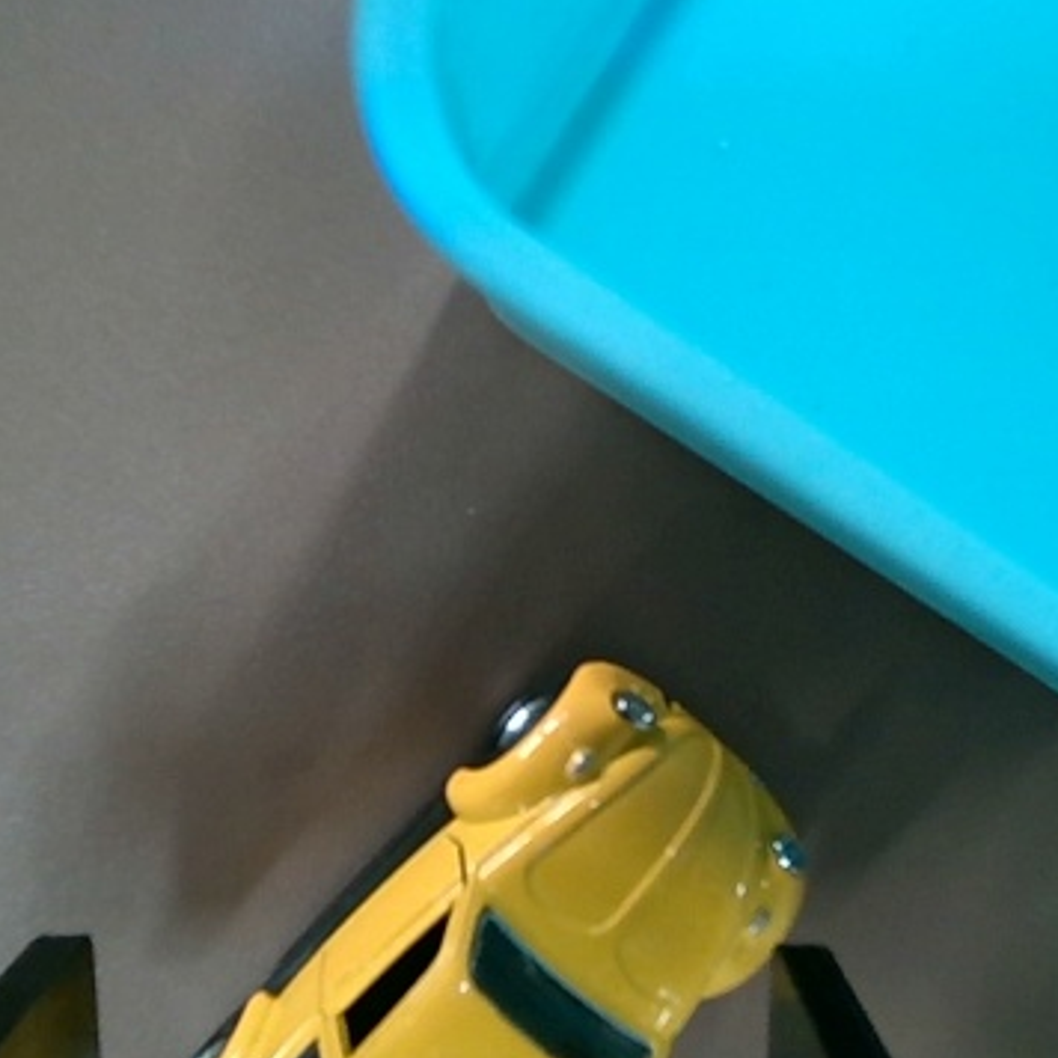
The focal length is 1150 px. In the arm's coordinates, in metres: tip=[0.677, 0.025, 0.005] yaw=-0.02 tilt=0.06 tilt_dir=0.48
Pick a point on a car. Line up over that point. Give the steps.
Car: pixel (485, 1023)
Spot straight below the gripper: (442, 970)
Gap right in the image: about 0.006 m
Gap up in the image: about 0.003 m
Image right, in the arm's axes = (cos(yaw), sin(yaw)) = (cos(-0.02), sin(-0.02)) = (1.000, -0.020)
Image up, in the arm's axes = (-sin(yaw), cos(yaw)) = (0.020, 1.000)
Move = gap right * image right + gap up * image up = 0.006 * (1.000, -0.020) + 0.003 * (0.020, 1.000) = (0.006, 0.003) m
Target = tip + move = (0.677, 0.025) + (0.006, 0.003) = (0.683, 0.028) m
Distance to move = sqrt(0.006^2 + 0.003^2) = 0.007 m
Lined up before the move (within 0.02 m)? 0.007 < 0.02, so yes
